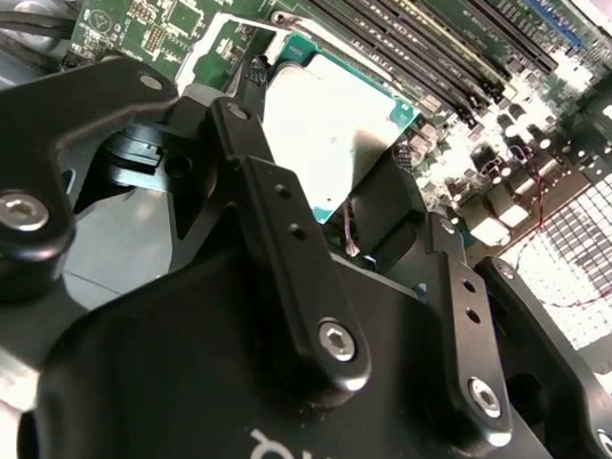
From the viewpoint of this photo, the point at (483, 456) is 0.078 meters away.
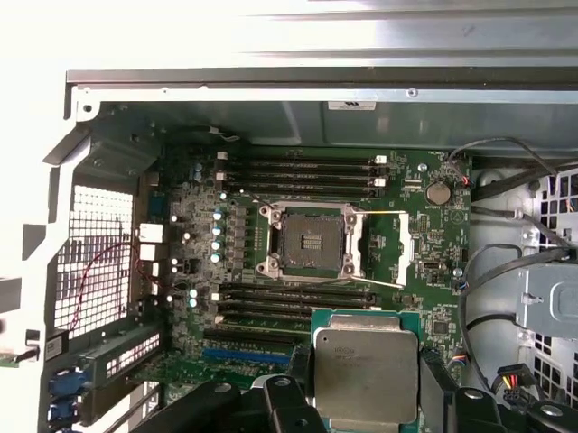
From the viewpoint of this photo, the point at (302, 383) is 0.119 meters away.
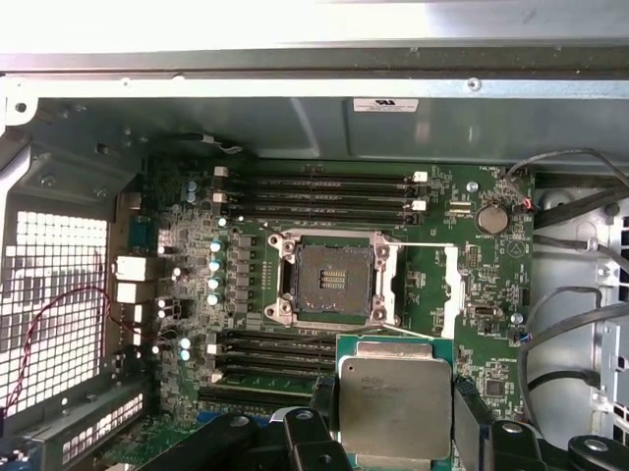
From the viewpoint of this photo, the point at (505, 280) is 0.277 meters away.
